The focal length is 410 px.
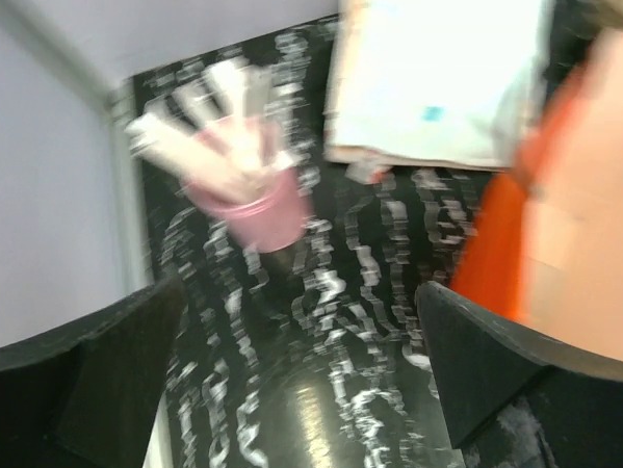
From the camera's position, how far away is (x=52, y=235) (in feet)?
1.55

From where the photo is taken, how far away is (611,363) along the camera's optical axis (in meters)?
0.08

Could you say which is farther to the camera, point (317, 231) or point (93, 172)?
point (93, 172)

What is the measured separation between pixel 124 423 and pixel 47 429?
3.3 centimetres

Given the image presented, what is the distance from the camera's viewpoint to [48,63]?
545mm

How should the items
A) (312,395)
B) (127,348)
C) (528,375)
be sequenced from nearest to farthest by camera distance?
1. (528,375)
2. (127,348)
3. (312,395)

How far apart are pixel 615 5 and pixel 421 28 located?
0.22 meters

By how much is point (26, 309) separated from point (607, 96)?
21.12 inches

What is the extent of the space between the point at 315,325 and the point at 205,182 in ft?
0.71

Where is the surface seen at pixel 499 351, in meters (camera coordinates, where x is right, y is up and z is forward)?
(0.041, -0.026, 0.089)

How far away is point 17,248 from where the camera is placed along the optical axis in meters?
0.42

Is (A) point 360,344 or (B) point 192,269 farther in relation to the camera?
(B) point 192,269

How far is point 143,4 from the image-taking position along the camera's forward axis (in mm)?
540

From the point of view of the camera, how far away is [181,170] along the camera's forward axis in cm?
39.2

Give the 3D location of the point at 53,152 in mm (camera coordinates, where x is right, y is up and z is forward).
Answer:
(-332, 105, 514)

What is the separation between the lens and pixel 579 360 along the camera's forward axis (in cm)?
7.8

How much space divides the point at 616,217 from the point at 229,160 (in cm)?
40.1

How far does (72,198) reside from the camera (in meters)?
0.53

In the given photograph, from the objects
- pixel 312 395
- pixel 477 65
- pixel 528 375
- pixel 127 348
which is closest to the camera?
pixel 528 375

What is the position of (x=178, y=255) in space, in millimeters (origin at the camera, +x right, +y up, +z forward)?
(-181, -29, 549)

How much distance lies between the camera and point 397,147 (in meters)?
0.52

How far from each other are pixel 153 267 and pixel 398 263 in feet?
1.07
